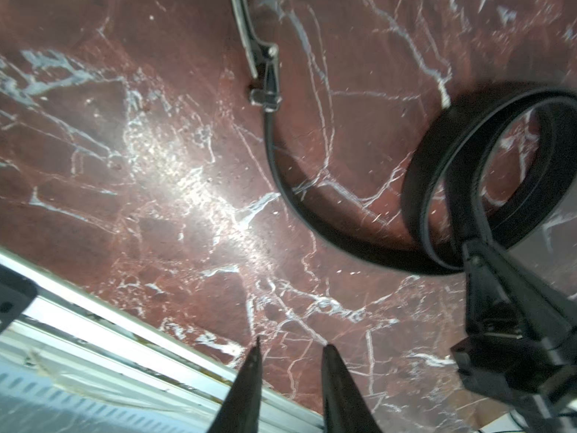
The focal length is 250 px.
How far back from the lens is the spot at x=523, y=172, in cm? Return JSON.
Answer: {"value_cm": 23.1}
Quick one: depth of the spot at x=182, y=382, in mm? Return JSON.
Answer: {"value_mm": 271}
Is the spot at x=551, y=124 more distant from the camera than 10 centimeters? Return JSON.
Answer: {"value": true}
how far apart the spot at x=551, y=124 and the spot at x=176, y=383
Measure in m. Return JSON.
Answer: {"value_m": 0.420}
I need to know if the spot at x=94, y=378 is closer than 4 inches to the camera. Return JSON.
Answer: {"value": false}
